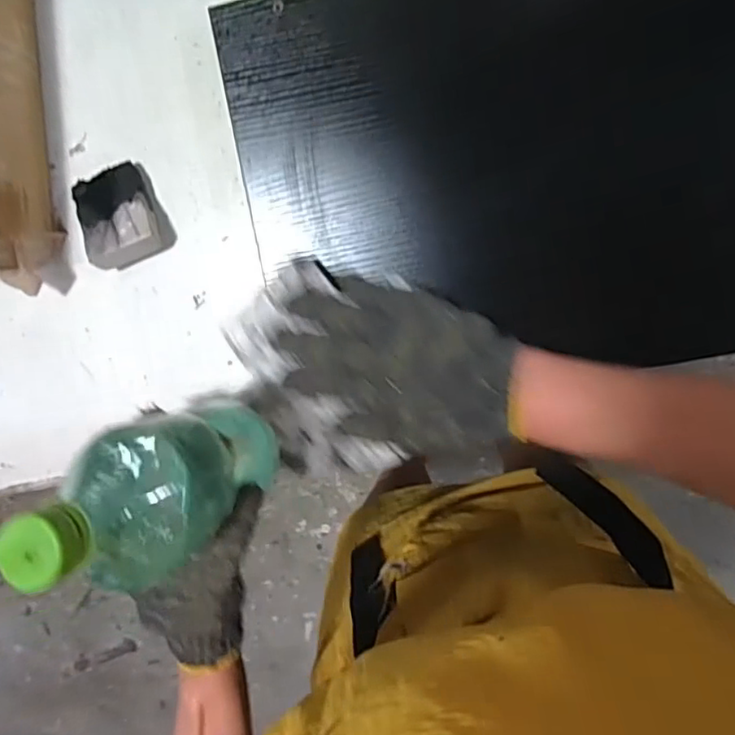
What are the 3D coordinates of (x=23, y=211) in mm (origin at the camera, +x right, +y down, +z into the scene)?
(-256, -117, 417)

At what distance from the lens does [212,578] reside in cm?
34.1

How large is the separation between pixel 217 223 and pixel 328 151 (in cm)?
10.5

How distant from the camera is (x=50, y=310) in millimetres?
466

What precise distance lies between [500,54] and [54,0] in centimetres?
42.1

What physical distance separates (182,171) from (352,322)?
0.621ft

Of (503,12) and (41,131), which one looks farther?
(503,12)

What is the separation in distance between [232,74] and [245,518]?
30.5cm

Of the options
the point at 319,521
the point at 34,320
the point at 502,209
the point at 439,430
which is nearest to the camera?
the point at 439,430

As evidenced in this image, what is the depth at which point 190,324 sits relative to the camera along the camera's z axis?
1.511 ft

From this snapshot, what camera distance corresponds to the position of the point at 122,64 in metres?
0.433

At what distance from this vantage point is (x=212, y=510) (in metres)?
0.323

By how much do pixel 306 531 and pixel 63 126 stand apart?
3.710ft

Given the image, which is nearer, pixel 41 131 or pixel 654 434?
pixel 654 434

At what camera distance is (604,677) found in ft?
0.784

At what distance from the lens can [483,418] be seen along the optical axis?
0.378 m

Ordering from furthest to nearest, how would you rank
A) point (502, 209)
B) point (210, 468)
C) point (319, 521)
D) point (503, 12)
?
1. point (319, 521)
2. point (502, 209)
3. point (503, 12)
4. point (210, 468)

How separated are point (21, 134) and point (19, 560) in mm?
334

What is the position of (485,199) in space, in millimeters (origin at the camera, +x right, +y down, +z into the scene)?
(133, -192, 661)

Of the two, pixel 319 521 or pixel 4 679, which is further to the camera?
pixel 4 679

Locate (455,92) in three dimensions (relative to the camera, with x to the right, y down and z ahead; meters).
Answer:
(0.093, -0.293, 0.607)

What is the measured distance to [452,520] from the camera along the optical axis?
1.921ft

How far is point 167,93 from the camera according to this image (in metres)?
0.435
